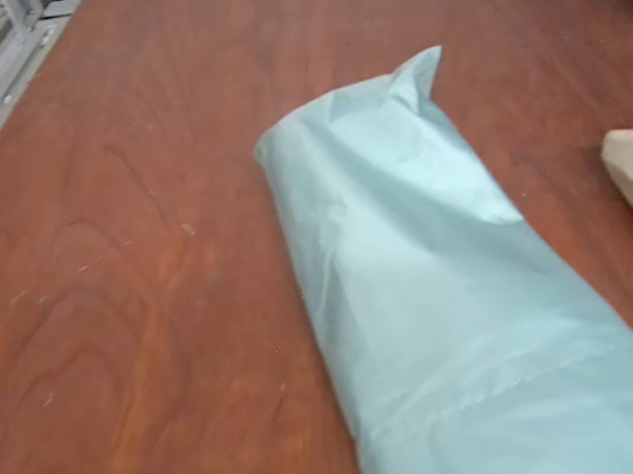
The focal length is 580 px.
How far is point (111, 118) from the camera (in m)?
0.33
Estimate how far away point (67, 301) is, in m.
0.24
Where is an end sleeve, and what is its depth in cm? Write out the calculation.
Position in the image: (469, 319)
Edge pixels: (347, 424), (565, 261)
Apparent span = √((565 - 347)² + (424 - 261)²) = 272 px
Real span ≈ 8.0 cm
Depth = focal length · real span / apparent span = 580 · 8.0 / 272 = 17.1 cm
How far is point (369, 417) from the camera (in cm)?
15.6
